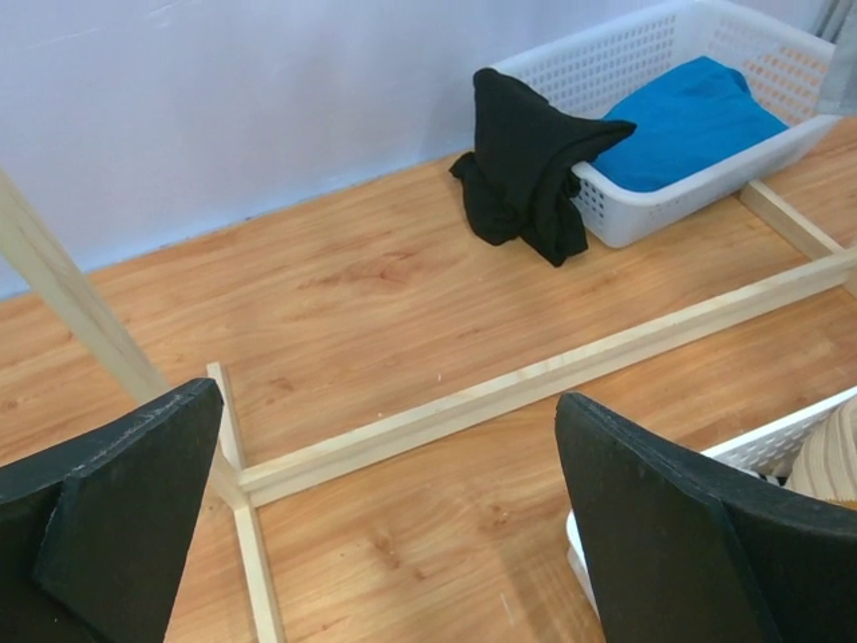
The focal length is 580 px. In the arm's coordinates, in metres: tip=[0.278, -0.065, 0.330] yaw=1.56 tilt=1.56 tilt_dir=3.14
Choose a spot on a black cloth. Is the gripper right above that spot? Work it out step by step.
Black cloth: pixel (526, 161)
Going straight down, the gripper lands: below the picture
Offset right in the picture: about 0.098 m
Offset up in the picture: about 0.385 m
Picture right, in the arm's axes = (cos(yaw), sin(yaw)) = (cos(1.56), sin(1.56)) = (0.011, 1.000)
Picture up, in the arm's axes = (-sin(yaw), cos(yaw)) = (-1.000, 0.011)
Move = offset right * picture right + offset up * picture up = 0.098 * (0.011, 1.000) + 0.385 * (-1.000, 0.011) = (-0.384, 0.102) m
New position = tip + move = (0.278, -0.065) + (-0.384, 0.102) = (-0.106, 0.037) m
Length of the move = sqrt((-0.384)^2 + 0.102^2) = 0.397 m
Lined up (within 0.02 m)? 0.397 >= 0.02, so no
